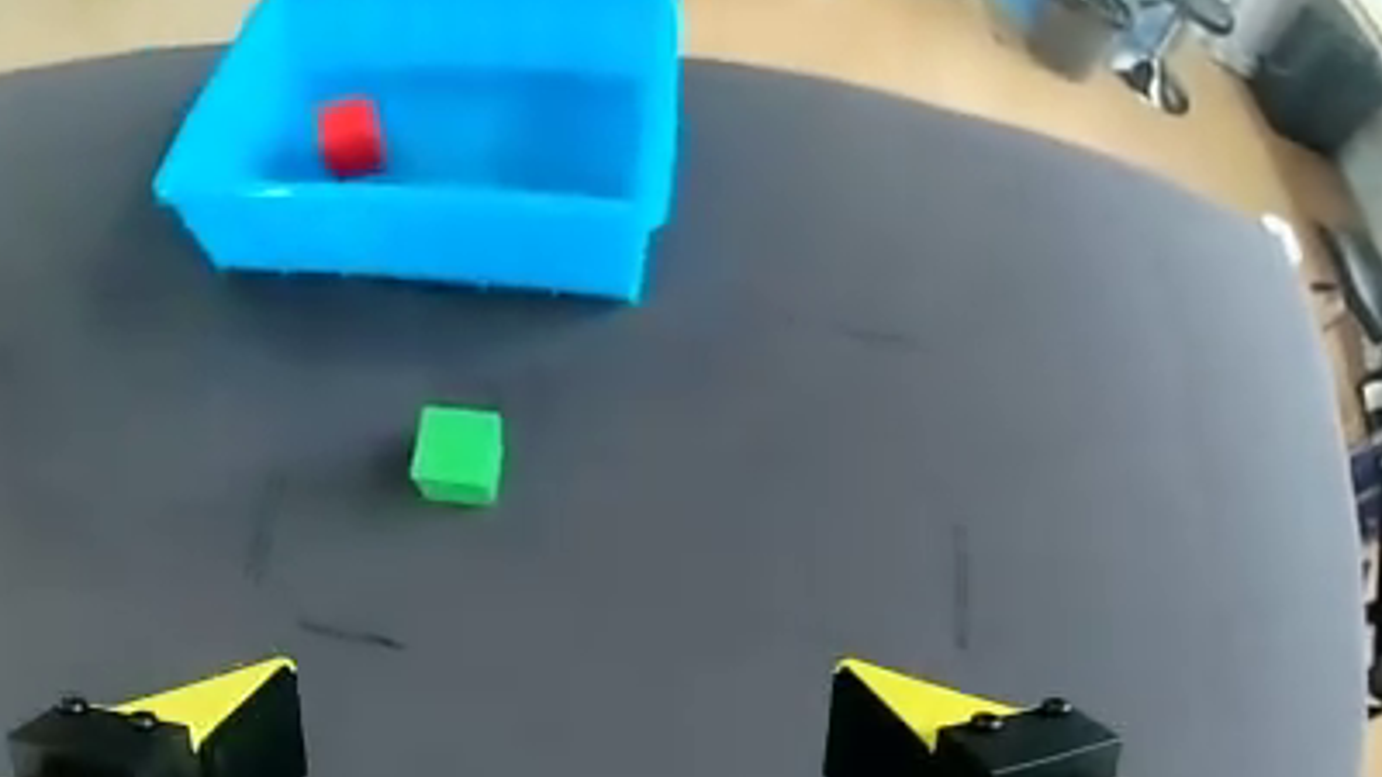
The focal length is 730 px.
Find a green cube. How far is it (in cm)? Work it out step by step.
Position in the image: (454, 457)
Endpoints: (409, 455), (506, 455)
Size in pixels = 506 − 409 = 97 px
Physical size ≈ 3.7 cm
Distance = focal length × physical size ÷ size in pixels = 730 × 3.7 ÷ 97 = 27.8 cm
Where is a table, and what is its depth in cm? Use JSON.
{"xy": [972, 412], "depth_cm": 31.7}
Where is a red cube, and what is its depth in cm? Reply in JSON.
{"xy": [350, 136], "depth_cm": 33.4}
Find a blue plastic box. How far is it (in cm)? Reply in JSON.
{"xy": [433, 240], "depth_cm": 30.0}
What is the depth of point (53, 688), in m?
0.255
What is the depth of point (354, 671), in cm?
27.0
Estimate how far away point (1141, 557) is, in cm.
28.8
